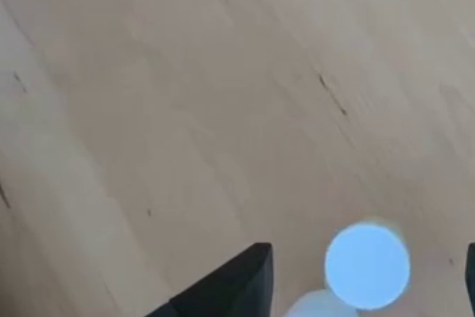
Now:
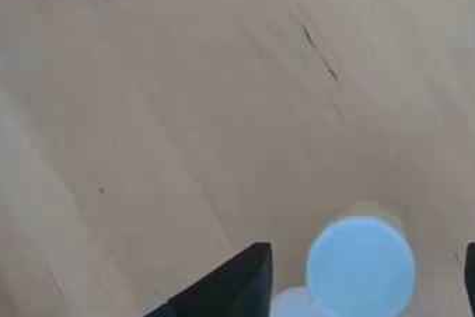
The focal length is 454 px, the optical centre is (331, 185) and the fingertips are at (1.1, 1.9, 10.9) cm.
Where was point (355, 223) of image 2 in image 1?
[360, 229]
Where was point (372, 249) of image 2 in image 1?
[375, 249]
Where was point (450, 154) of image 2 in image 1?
[441, 173]
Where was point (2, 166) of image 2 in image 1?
[67, 194]
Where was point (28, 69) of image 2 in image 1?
[92, 113]
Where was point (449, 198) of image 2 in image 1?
[440, 209]
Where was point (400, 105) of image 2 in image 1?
[399, 136]
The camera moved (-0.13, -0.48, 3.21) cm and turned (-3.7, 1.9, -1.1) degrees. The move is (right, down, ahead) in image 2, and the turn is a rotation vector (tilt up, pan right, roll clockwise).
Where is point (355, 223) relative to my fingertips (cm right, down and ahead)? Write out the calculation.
Same point in image 1: (360, 229)
Lens distortion: small
With the camera's turn undone = (360, 229) rotated by (3.7, -1.9, 1.1) degrees = (344, 200)
Parallax in y = 200 - 223 = -23 px
Pixels from centre = 200 - 185 = 15 px
Depth = (focal length · move down - pixels from centre · move ahead) / parallax = (454 · (-0.48) - 15 · 3.21) / (-23) = (-217.92 - 48.15) / (-23) = -266.07 / (-23) = 11.6 cm
Right of the camera = (x - centre x) · depth / focal length = (355 - 331) · 11.6 / 454 = 0.6 cm
Down from the camera = (y - centre y) · depth / focal length = (223 - 185) · 11.6 / 454 = 1.0 cm
Offset = (right, down, depth) - fingertips = (0.6, 1.0, 11.6) - (1.1, 1.9, 10.9) = (-0.5, -0.9, 0.7) cm
Between the fingers? maybe
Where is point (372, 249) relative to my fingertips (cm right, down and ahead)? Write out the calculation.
Same point in image 1: (375, 249)
Lens distortion: small
With the camera's turn undone = (375, 249) rotated by (3.7, -1.9, 1.1) degrees = (359, 220)
Parallax in y = 220 - 249 = -29 px
Pixels from centre = 220 - 185 = 35 px
Depth = (focal length · move down - pixels from centre · move ahead) / parallax = (454 · (-0.48) - 35 · 3.21) / (-29) = (-217.92 - 112.35) / (-29) = -330.27 / (-29) = 11.4 cm
Right of the camera = (x - centre x) · depth / focal length = (372 - 331) · 11.4 / 454 = 1.0 cm
Down from the camera = (y - centre y) · depth / focal length = (249 - 185) · 11.4 / 454 = 1.6 cm
Offset = (right, down, depth) - fingertips = (1.0, 1.6, 11.4) - (1.1, 1.9, 10.9) = (-0.1, -0.3, 0.5) cm
Between the fingers? maybe
